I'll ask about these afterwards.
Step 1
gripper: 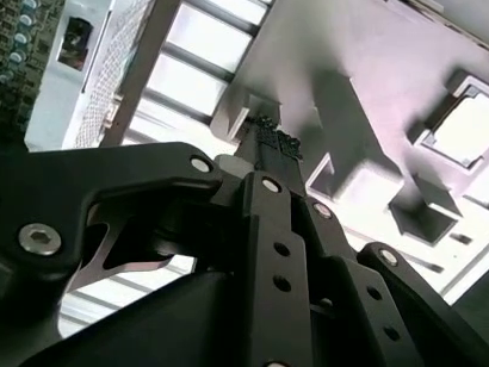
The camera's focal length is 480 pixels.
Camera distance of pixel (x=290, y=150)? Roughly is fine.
~16cm
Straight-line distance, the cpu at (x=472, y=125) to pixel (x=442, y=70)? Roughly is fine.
~5cm
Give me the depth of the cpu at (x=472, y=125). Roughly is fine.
~36cm
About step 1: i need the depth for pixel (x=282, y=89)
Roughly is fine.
~36cm
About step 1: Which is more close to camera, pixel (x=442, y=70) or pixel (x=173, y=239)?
Pixel (x=173, y=239)
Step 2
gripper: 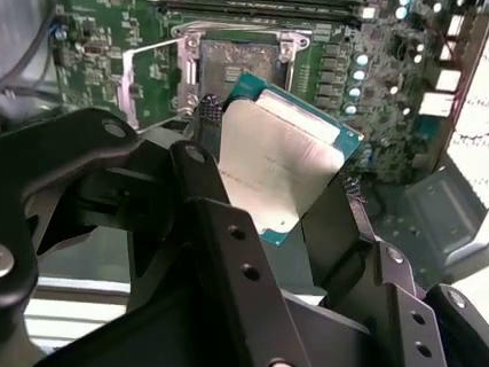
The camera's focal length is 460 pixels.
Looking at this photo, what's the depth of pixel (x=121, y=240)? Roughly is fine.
~32cm
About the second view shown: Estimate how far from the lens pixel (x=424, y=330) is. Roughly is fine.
~9cm
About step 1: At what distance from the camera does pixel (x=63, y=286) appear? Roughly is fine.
~7cm
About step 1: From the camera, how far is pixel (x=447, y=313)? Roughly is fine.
~11cm
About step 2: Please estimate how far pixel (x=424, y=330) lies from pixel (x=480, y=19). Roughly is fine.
~29cm
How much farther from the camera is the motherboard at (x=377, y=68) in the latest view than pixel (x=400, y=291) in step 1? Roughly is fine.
24cm
